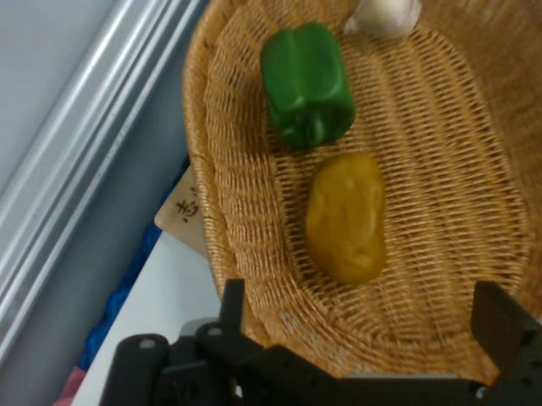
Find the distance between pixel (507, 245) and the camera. Maybe 37.2 centimeters.
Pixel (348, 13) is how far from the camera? Pixel (348, 13) sits about 44.2 centimeters away.
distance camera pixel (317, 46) 38.2 centimeters.
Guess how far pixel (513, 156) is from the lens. Estimated at 38.7 centimeters.
